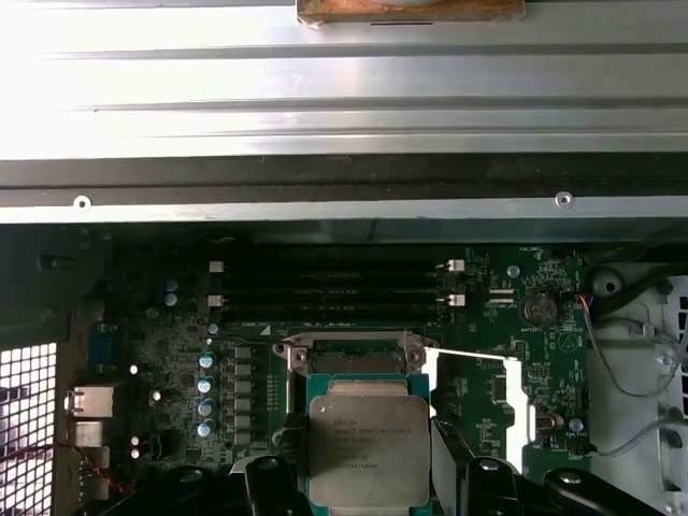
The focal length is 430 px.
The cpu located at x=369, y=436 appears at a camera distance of 145 mm.
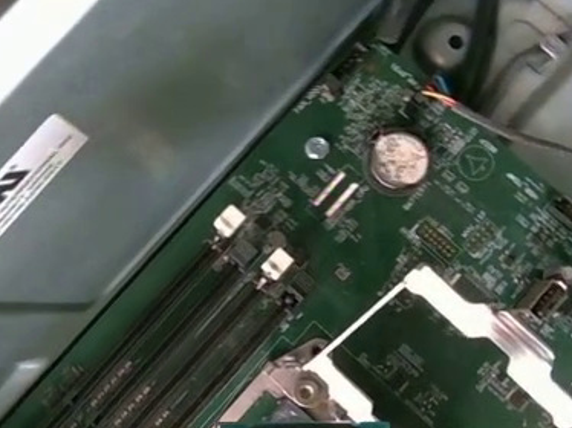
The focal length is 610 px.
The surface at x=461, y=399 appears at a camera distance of 199 mm.
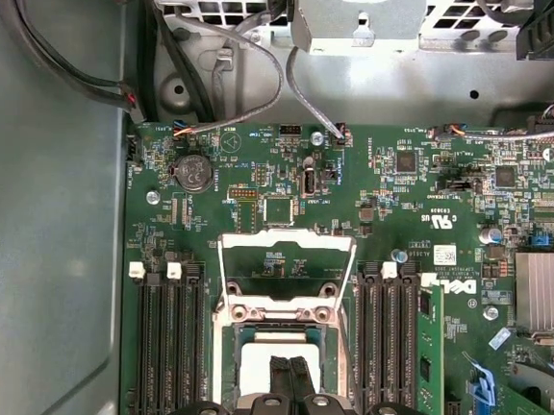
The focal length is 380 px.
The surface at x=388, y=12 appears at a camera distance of 143 mm.
